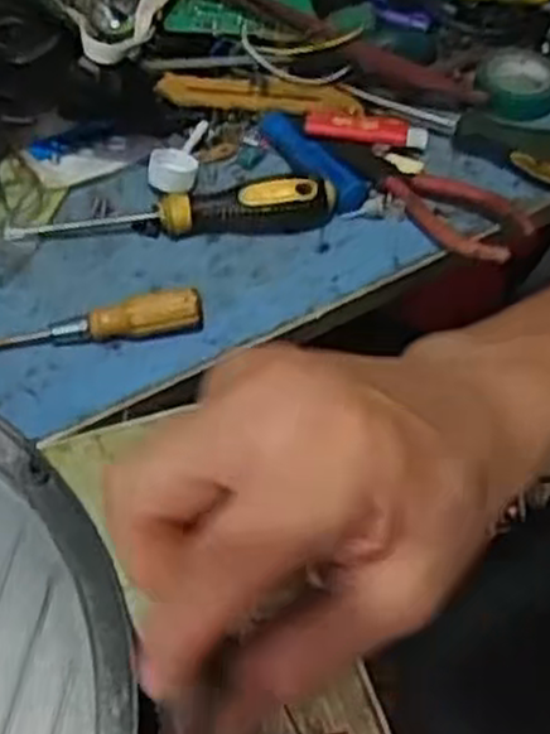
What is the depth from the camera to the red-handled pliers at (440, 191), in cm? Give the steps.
Edge pixels: (319, 141), (529, 219)
Real size across the line of sight ≈ 14.2 cm
Size in the image = √((529 − 319)² + (219 − 141)²) = 224 px
Focal length ≈ 980 px
Distance from the camera = focal length × real size / size in the image = 980 × 14.2 / 224 = 62.1 cm
